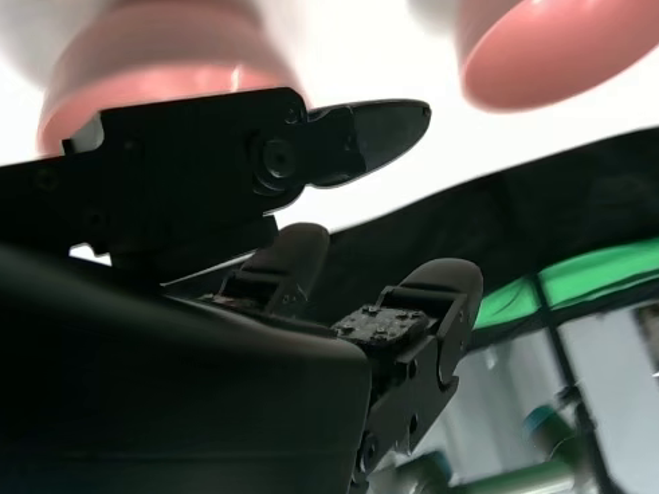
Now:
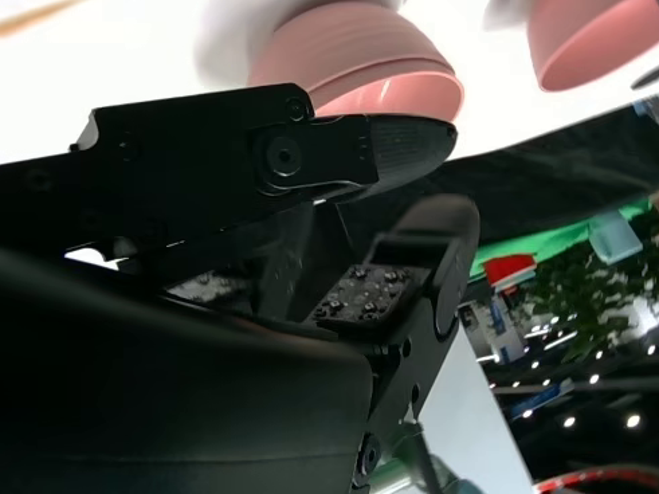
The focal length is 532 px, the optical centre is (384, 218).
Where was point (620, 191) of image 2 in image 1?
out of view
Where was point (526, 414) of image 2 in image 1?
out of view
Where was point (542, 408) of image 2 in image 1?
out of view
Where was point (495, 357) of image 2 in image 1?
out of view
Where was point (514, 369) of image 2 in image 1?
out of view
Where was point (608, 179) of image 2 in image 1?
out of view
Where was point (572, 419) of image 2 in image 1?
out of view
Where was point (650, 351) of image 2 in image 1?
out of view
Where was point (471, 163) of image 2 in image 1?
out of view
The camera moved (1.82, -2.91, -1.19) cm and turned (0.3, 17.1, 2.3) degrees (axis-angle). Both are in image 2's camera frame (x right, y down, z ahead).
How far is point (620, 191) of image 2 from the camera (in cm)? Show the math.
Same point in image 1: out of view, so can't triangulate
Depth ≈ 92.4 cm
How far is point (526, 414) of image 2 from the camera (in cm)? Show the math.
Same point in image 1: out of view, so can't triangulate
Depth ≈ 503.7 cm
